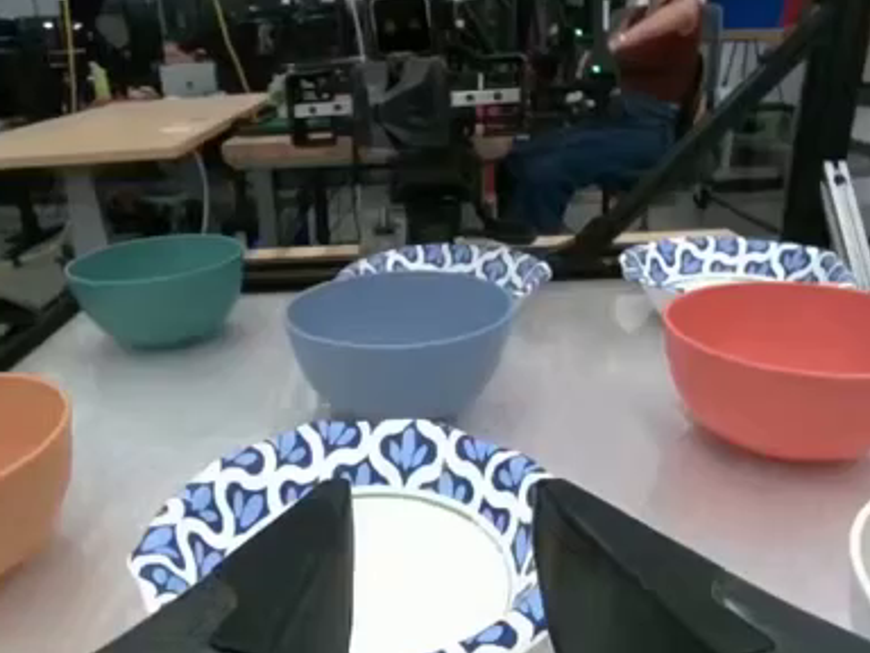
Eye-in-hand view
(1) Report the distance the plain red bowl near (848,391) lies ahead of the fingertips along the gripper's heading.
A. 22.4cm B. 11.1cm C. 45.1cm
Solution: A
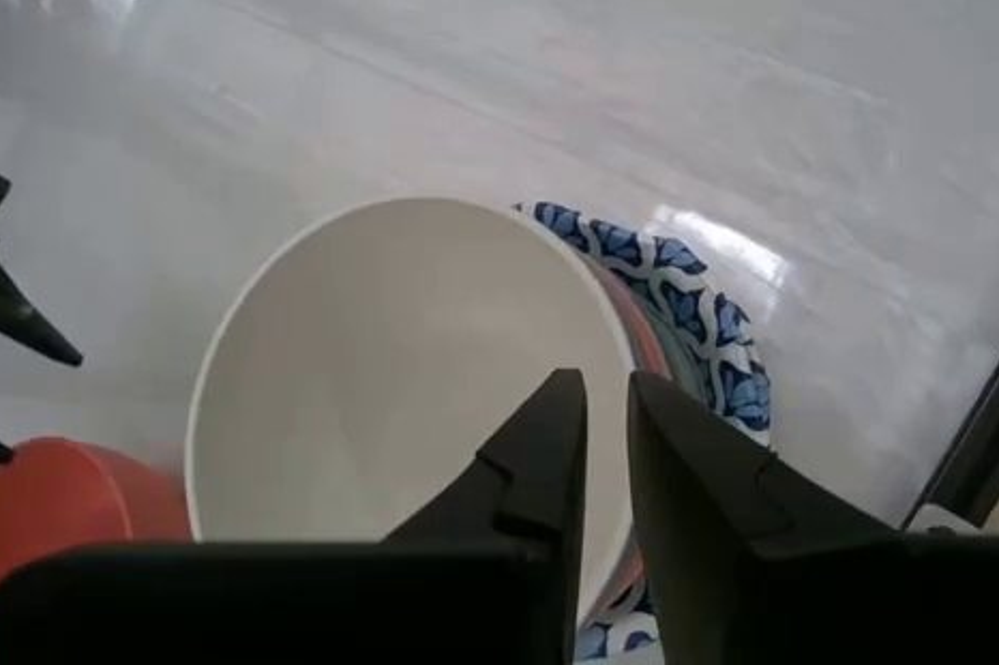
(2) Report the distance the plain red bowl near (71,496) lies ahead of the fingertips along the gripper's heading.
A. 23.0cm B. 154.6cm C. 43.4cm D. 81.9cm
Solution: A
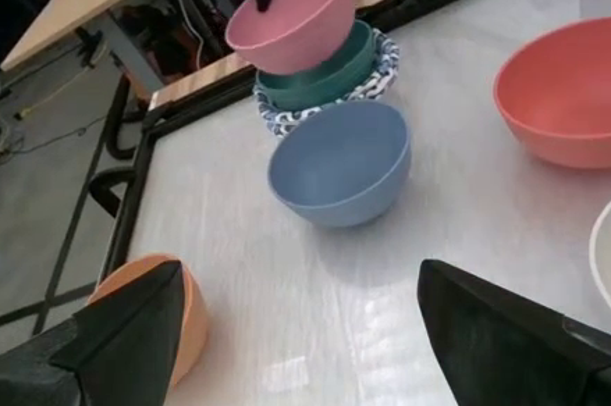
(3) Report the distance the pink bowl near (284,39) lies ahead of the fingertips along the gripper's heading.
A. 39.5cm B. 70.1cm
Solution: A
